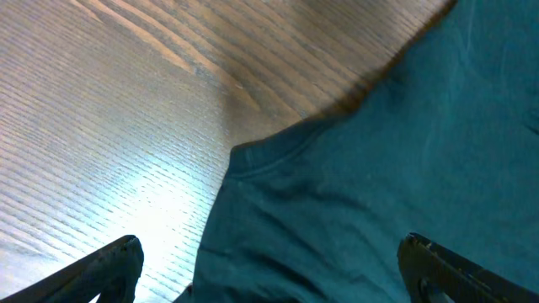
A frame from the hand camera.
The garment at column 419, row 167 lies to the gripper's right.
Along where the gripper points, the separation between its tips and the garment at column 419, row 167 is 14.8 cm.
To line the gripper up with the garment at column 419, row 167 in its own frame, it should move 13.6 cm to the right and 5.0 cm down.
